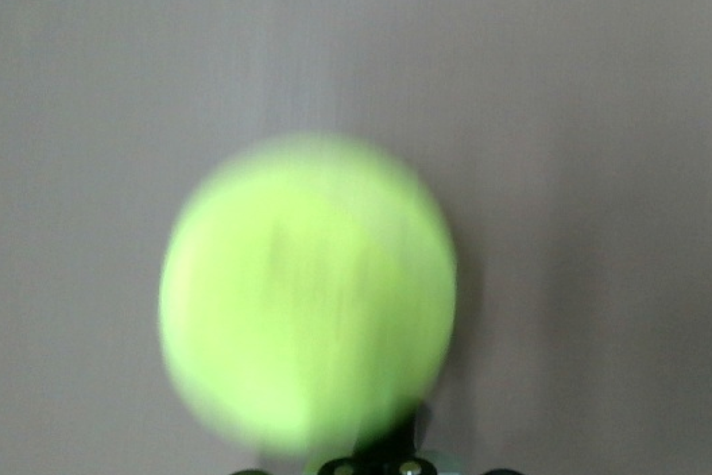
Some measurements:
How much is the width of the tennis ball, in cm? Answer in JSON.
Answer:
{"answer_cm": 7.7}
